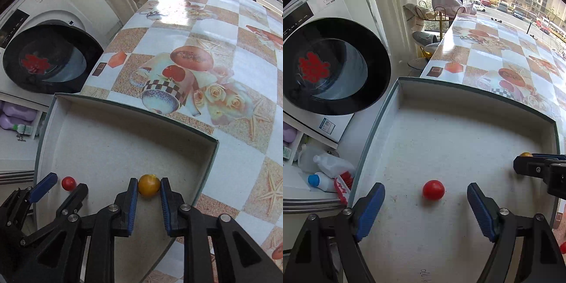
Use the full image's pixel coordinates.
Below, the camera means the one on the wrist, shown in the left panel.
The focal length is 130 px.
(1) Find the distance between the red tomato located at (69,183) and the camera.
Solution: ~14.5 centimetres
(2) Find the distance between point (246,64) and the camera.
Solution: ~10.4 centimetres
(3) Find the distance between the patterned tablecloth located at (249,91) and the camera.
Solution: ~10.3 centimetres
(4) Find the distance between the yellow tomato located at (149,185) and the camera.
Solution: ~11.1 centimetres
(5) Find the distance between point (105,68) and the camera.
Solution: ~17.2 centimetres
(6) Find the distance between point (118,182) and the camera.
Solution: ~13.9 centimetres
